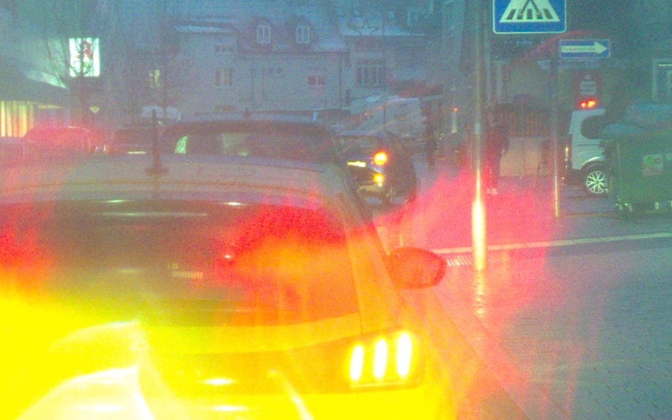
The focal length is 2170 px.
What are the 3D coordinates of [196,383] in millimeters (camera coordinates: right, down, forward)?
(-345, 425, 5365)

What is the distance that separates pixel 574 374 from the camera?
1331cm

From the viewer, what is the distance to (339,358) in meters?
5.46

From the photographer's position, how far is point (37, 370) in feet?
17.6

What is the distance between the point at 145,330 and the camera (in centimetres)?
540

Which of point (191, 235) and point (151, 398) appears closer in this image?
point (151, 398)

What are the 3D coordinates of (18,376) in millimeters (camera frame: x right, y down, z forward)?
(-782, 408, 5339)

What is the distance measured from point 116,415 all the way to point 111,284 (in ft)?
1.50

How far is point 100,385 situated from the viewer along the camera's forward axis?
5366 millimetres

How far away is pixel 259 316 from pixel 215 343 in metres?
0.13

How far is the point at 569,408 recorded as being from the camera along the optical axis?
1162cm

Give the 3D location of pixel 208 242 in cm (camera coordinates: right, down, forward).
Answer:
(-34, 9, 576)

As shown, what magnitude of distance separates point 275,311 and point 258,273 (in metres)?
0.15

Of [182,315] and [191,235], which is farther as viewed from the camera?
[191,235]

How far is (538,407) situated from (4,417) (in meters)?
6.77

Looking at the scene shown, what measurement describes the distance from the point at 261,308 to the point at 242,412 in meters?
0.27

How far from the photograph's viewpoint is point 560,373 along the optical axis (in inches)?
526

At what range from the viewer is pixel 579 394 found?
39.7 ft

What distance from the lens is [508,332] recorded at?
1590 cm

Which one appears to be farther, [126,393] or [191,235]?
[191,235]

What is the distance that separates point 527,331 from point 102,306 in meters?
10.8
